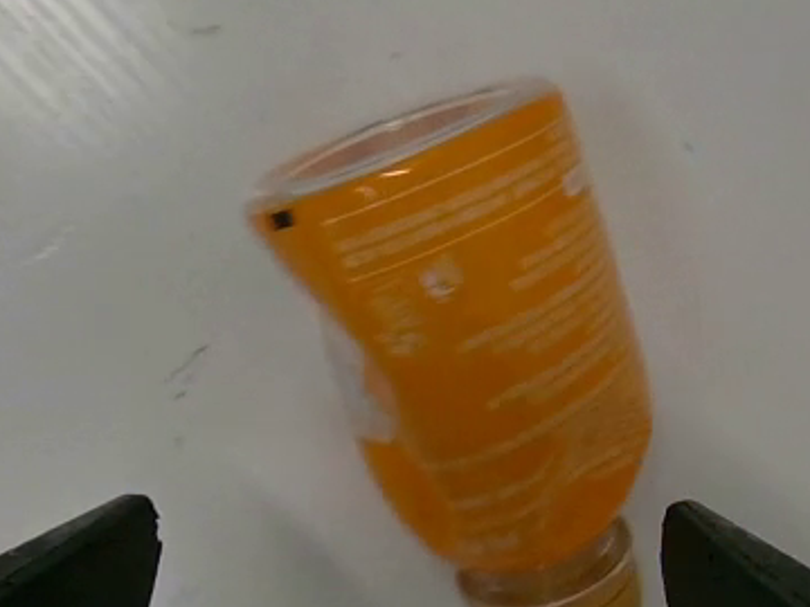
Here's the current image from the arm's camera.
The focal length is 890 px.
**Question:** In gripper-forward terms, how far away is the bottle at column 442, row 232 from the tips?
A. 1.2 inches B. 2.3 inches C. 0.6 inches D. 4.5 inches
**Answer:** A

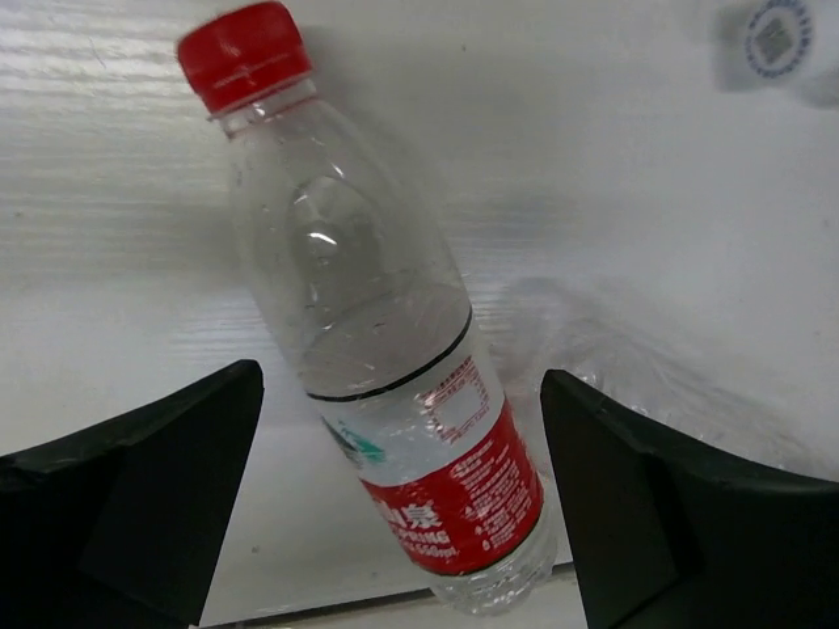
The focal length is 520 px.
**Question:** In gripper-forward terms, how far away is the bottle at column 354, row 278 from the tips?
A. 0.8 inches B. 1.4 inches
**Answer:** A

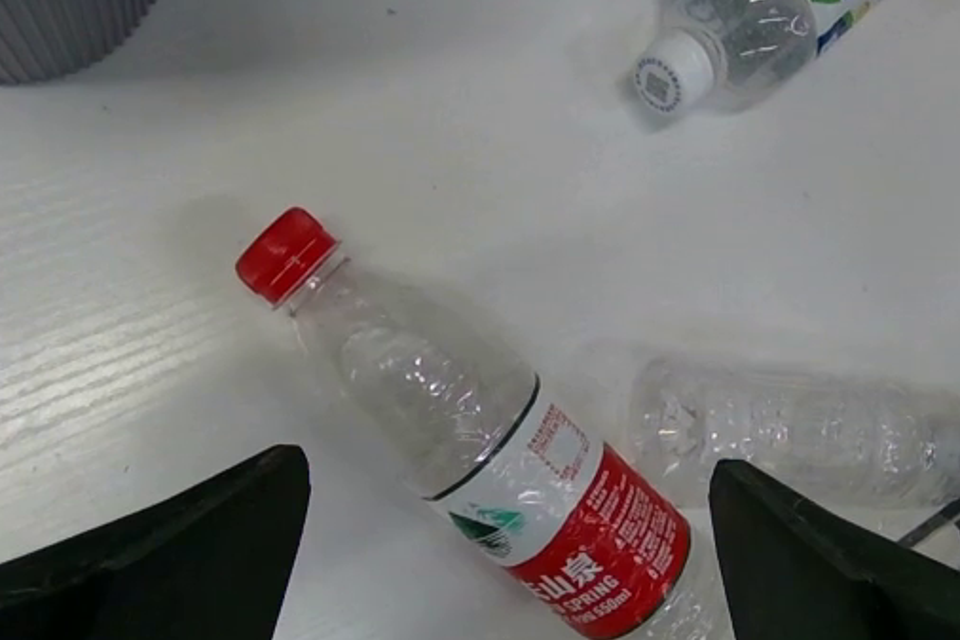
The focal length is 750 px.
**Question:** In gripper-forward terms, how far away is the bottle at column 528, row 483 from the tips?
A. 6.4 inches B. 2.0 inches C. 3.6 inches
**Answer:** B

